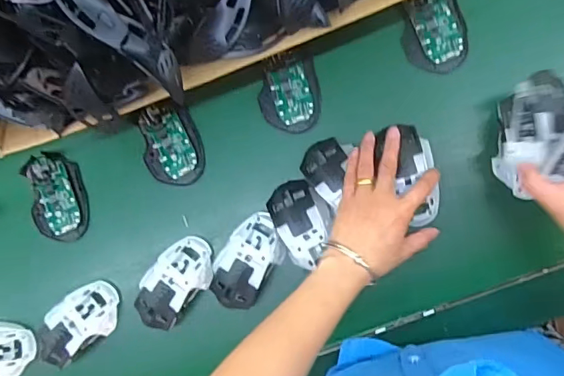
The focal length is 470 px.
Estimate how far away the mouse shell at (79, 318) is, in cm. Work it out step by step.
Opposite edges: (40, 349), (119, 293)
Actual size ≈ 11.8 cm
Size in the image = √((119 − 40)² + (349 − 293)²) = 97 px
Distance from the camera = focal length × actual size / size in the image = 470 × 11.8 / 97 = 57.2 cm
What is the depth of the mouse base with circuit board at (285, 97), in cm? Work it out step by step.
Opposite edges: (289, 52), (289, 133)
Actual size ≈ 9.8 cm
Size in the image = 133 − 52 = 81 px
Distance from the camera = focal length × actual size / size in the image = 470 × 9.8 / 81 = 56.9 cm
